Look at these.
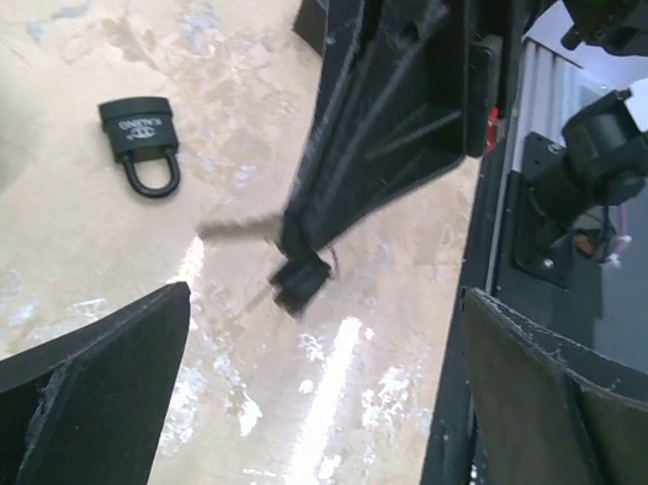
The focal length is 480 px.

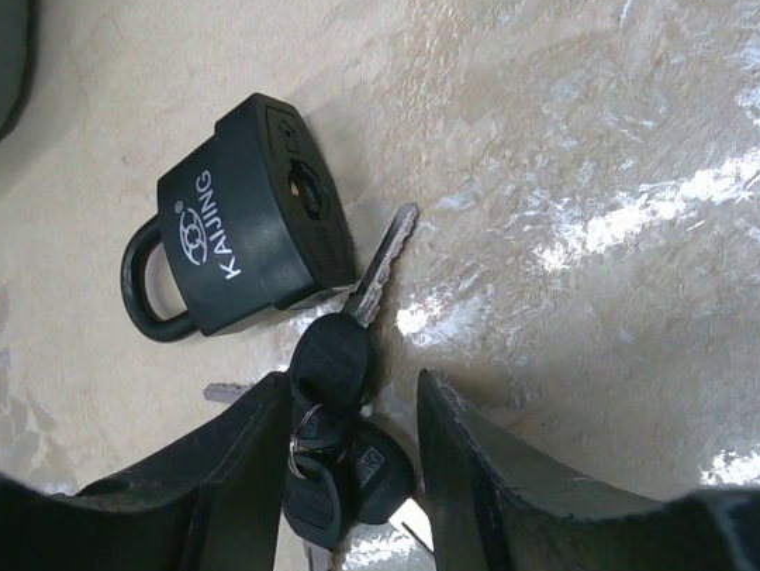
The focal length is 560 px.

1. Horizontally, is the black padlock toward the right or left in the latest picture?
left
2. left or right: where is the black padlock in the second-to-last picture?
left
